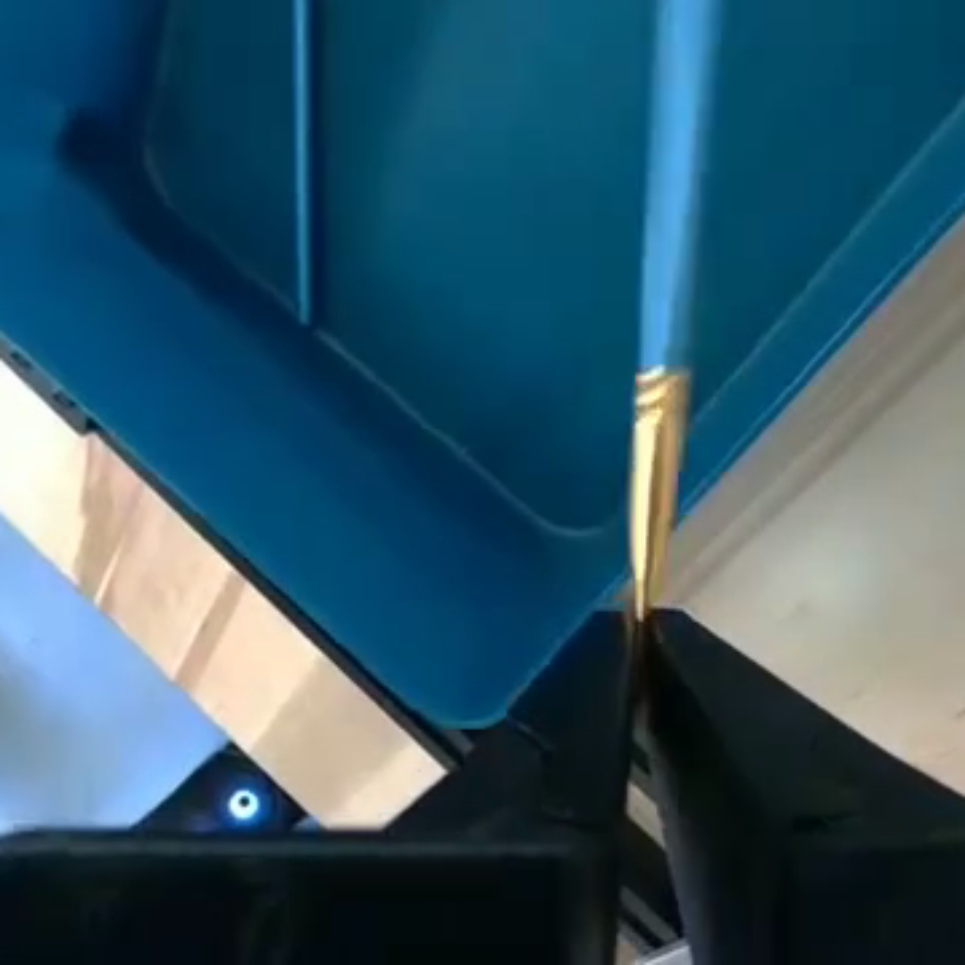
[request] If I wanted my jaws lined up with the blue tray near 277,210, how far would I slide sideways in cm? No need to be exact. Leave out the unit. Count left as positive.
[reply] 8
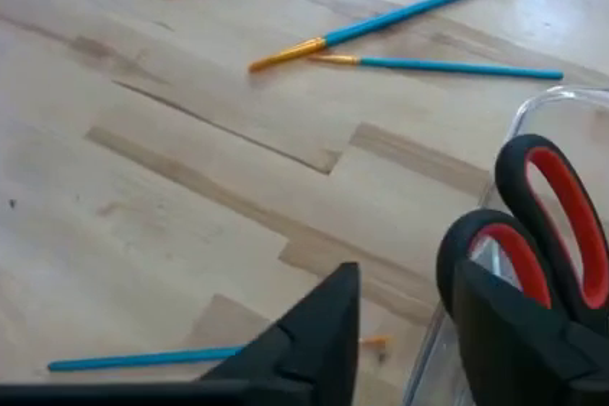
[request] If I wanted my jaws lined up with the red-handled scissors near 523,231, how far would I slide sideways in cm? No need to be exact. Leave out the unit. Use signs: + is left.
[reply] -4
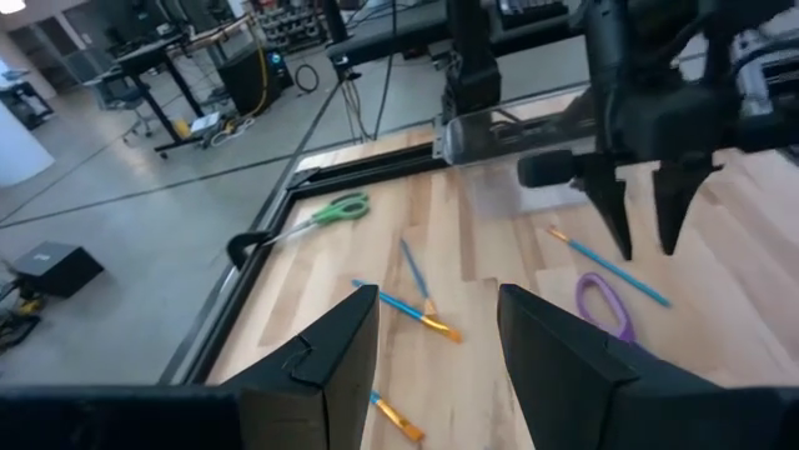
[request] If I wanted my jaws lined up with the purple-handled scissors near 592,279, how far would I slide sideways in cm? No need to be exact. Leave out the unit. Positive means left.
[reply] -19
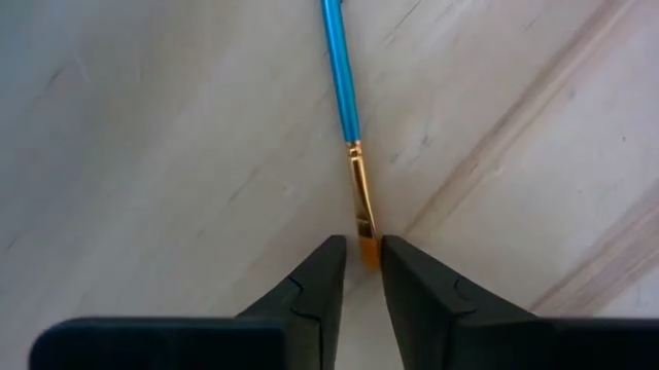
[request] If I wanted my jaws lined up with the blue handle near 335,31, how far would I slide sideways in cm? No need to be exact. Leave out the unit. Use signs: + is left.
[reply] 1
